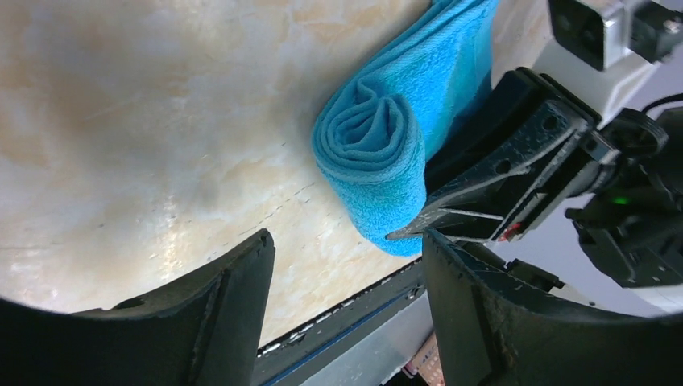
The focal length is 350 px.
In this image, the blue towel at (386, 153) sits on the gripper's right.
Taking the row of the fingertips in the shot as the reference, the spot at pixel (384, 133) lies above it.
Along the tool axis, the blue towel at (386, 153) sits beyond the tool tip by 3.1 cm.
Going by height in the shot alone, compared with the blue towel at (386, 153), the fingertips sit lower.
